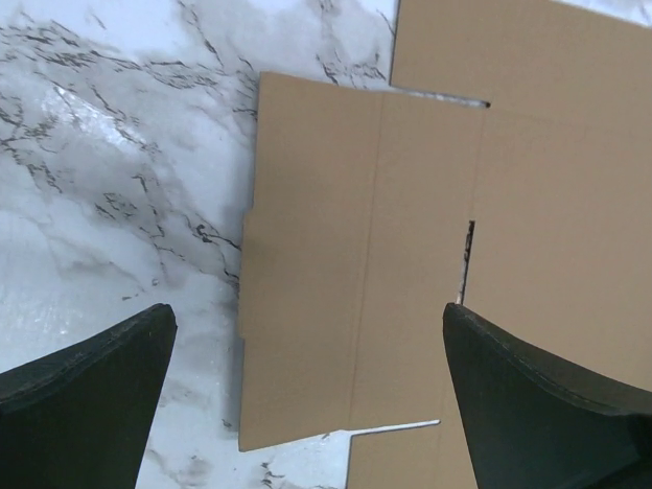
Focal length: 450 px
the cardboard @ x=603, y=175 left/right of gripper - Right.
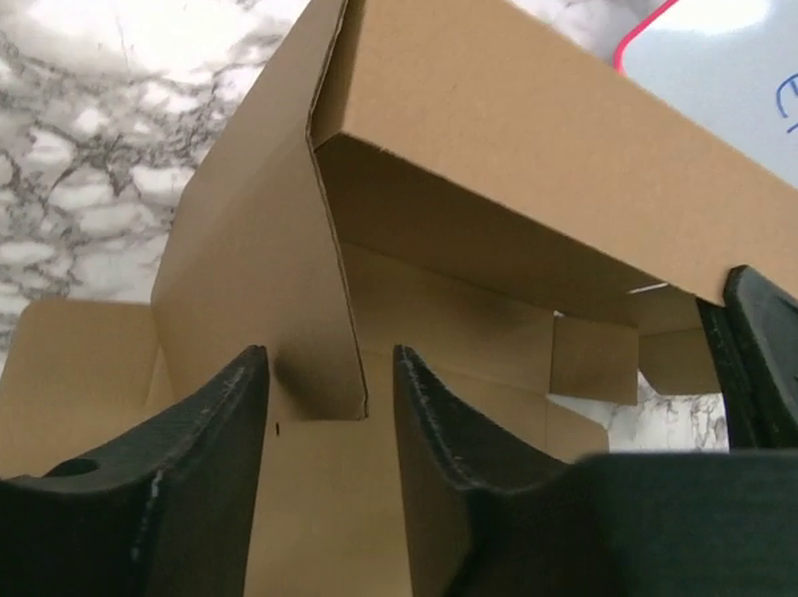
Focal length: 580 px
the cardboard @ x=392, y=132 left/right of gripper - Right.
